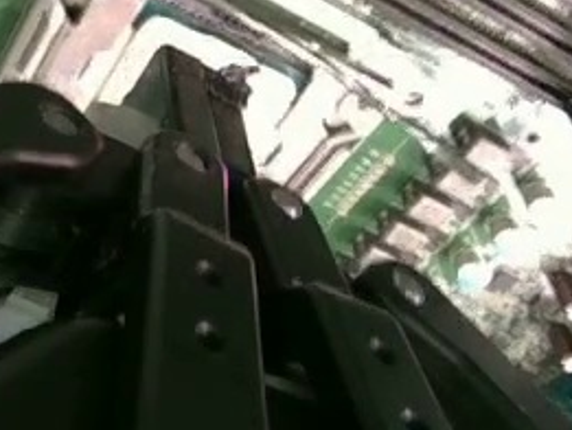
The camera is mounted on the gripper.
Q1. Distance of the spot at (448, 301) from the lens?
A1. That's 128 mm.

Q2. I want to know how far the spot at (64, 145) is from the camera.
A2. About 104 mm from the camera.

Q3. How far does the camera sit from the spot at (261, 73)?
A3. 199 mm.

Q4. Measure the straight-line distance from the spot at (261, 73) to the spot at (69, 229).
A4. 99 mm

Q5. Which one's nearer, the spot at (130, 34) or the spot at (69, 229)?
A5. The spot at (69, 229), it seems.

Q6. As seen in the photo, which lies farther from the camera: the spot at (463, 12) or the spot at (126, 154)?
A6. The spot at (463, 12) is more distant.

Q7. Say how far the spot at (126, 154) is from the spot at (130, 34).
A7. The distance is about 74 mm.

